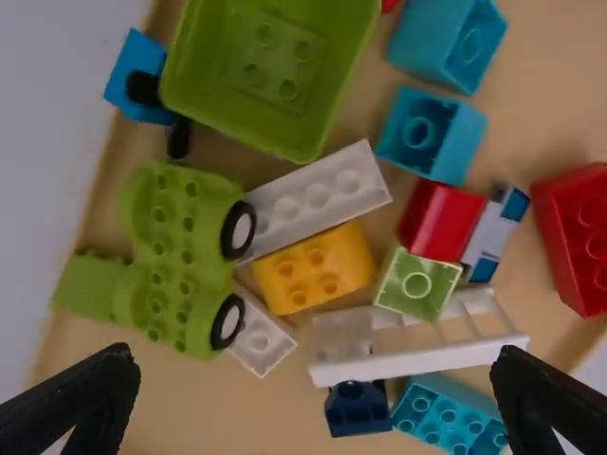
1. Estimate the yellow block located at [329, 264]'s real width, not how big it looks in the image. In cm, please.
3.2 cm
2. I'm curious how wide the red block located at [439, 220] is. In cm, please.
3.2 cm
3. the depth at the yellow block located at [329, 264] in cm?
17.9 cm
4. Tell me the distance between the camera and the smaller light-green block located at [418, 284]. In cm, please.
17.9 cm
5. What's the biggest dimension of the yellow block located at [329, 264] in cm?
5.8 cm
